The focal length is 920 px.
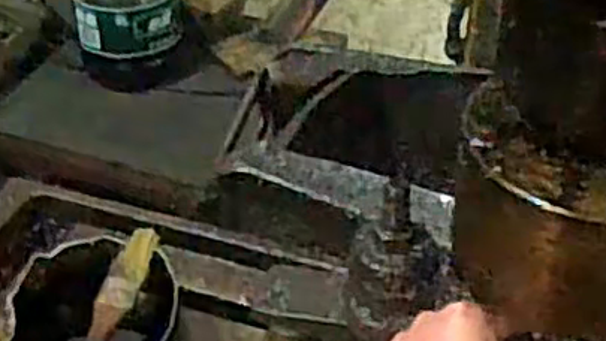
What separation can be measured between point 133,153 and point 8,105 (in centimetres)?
24.3

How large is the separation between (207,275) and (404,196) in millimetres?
182

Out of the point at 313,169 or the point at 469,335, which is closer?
the point at 469,335

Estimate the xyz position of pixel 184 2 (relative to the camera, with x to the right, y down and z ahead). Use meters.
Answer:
(-0.199, -0.283, 1.551)

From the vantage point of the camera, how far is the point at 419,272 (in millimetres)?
499

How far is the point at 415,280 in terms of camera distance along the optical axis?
498mm

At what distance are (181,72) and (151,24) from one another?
94mm

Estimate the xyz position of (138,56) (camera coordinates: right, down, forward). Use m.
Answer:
(-0.274, -0.190, 1.531)

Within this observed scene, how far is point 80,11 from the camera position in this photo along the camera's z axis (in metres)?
1.513

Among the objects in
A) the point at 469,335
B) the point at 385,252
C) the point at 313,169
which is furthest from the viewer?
the point at 313,169

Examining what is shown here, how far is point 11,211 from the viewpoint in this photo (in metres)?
0.690

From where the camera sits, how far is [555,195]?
38.0cm

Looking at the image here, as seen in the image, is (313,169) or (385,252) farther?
(313,169)

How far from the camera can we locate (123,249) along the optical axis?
1.798ft

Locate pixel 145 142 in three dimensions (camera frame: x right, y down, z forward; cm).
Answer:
(-26.4, -4.6, 153.8)

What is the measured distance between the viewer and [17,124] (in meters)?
1.576

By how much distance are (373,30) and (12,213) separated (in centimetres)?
121.8

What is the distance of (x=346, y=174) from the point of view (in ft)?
2.161

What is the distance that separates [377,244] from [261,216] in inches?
9.51

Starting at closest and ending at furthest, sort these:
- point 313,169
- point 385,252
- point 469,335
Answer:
point 469,335 < point 385,252 < point 313,169

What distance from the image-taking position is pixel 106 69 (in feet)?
5.084

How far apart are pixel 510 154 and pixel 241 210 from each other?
1.200 feet
